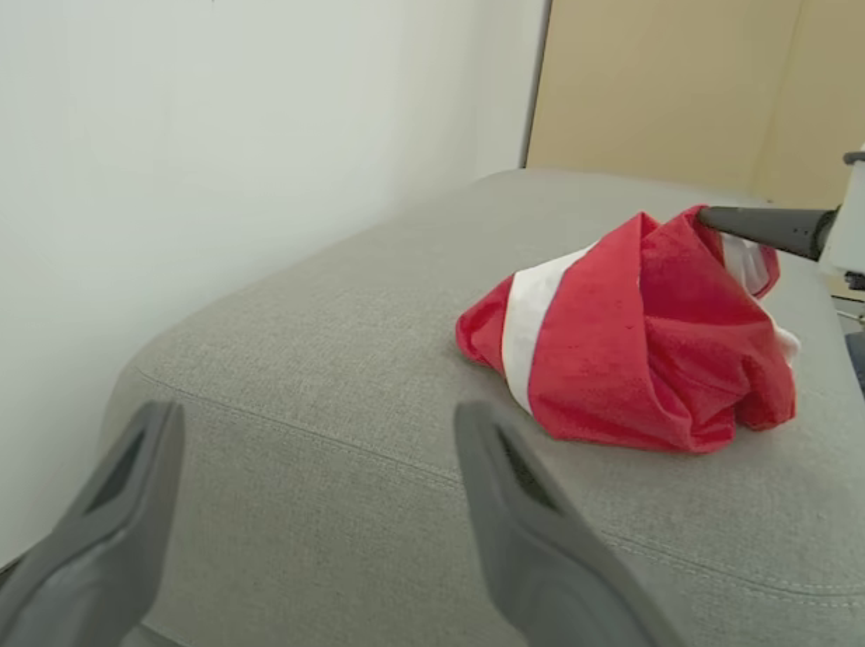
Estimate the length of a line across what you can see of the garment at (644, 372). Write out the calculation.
Physical size ≈ 13.1 cm
Opposite edges: (595, 244), (674, 450)
Size in the image = √((674 − 595)² + (450 − 244)²) = 221 px
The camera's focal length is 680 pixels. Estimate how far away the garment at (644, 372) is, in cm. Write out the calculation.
Distance from the camera = focal length × physical size ÷ size in the image = 680 × 13.1 ÷ 221 = 40.3 cm
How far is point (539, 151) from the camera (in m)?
1.700
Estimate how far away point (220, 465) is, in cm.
47.5
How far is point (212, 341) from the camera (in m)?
0.536
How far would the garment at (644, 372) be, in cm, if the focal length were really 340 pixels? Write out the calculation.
Distance from the camera = focal length × physical size ÷ size in the image = 340 × 13.1 ÷ 221 = 20.2 cm
